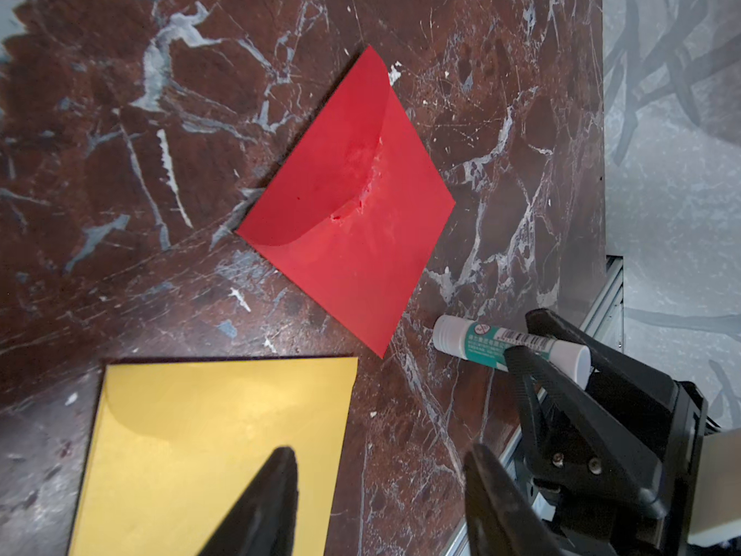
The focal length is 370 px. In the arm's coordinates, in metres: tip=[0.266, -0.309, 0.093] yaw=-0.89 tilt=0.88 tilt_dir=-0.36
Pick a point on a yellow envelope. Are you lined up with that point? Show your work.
Yellow envelope: at (211, 440)
Spot straight below the gripper: (240, 378)
Error right in the image ≈ -0.012 m
Error up in the image ≈ -0.020 m
Image right, in the arm's axes = (cos(yaw), sin(yaw)) = (cos(-0.89), sin(-0.89)) = (0.629, -0.777)
Image up, in the arm's axes = (-sin(yaw), cos(yaw)) = (0.777, 0.629)
Move = error right × image right + error up × image up = -0.012 × (0.629, -0.777) + (-0.020) × (0.777, 0.629) = (-0.023, -0.003) m
New position = tip + move = (0.266, -0.309) + (-0.023, -0.003) = (0.243, -0.312) m
Length of the move = √((-0.023)² + (-0.003)²) = 0.023 m
Lined up (within 0.02 m)? 0.023 ≥ 0.02, so no
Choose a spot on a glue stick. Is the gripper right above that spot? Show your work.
Glue stick: at (476, 338)
Spot straight below the gripper: (240, 378)
Error right in the image ≈ 0.134 m
Error up in the image ≈ -0.006 m (as if seen from straight overhead; perspective puts the point's pixel above the landing spot)
Image right, in the arm's axes = (cos(yaw), sin(yaw)) = (cos(-0.89), sin(-0.89)) = (0.629, -0.777)
Image up, in the arm's axes = (-sin(yaw), cos(yaw)) = (0.777, 0.629)
Move = error right × image right + error up × image up = 0.134 × (0.629, -0.777) + (-0.006) × (0.777, 0.629) = (0.080, -0.108) m
New position = tip + move = (0.266, -0.309) + (0.080, -0.108) = (0.346, -0.417) m
Length of the move = √(0.080² + (-0.108)²) = 0.134 m
Lined up (within 0.02 m)? 0.134 ≥ 0.02, so no
